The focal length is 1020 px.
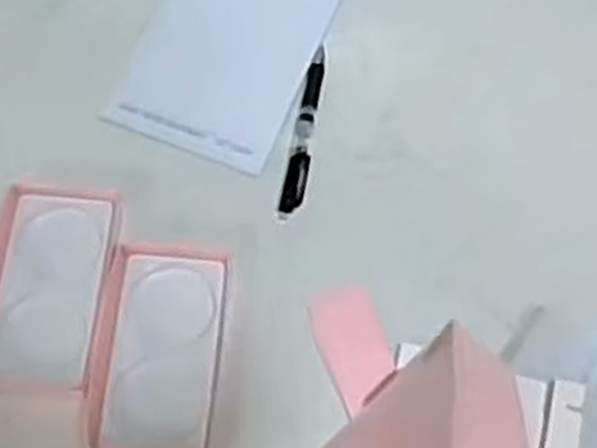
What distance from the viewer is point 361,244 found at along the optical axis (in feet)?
2.39

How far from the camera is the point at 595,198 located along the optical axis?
74.7cm

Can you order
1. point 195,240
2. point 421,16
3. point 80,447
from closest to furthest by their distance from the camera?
1. point 80,447
2. point 195,240
3. point 421,16

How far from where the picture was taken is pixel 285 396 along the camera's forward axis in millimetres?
680

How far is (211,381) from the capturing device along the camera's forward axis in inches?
26.64

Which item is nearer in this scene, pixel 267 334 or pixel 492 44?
pixel 267 334

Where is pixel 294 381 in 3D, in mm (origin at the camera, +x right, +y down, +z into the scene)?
(-3, 105, 684)

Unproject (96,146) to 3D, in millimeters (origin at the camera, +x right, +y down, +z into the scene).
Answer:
(-149, -57, 749)

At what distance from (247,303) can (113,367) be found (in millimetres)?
101

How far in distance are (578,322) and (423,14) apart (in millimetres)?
268

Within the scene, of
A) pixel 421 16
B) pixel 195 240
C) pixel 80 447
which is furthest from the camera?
pixel 421 16

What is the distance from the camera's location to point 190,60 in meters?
0.78

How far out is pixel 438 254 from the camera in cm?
72.7

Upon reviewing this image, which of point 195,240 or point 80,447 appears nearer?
point 80,447

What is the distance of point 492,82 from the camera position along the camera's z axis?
0.78 metres

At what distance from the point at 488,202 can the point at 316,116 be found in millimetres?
142

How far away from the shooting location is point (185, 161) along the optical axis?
0.74 metres

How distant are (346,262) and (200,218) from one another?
108mm

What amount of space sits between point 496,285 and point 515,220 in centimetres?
5.4

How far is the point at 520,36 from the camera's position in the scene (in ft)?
2.60

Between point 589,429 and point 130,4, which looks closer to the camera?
point 589,429

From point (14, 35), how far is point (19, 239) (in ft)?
0.58

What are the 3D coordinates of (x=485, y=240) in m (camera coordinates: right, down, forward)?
(0.133, 0.012, 0.732)
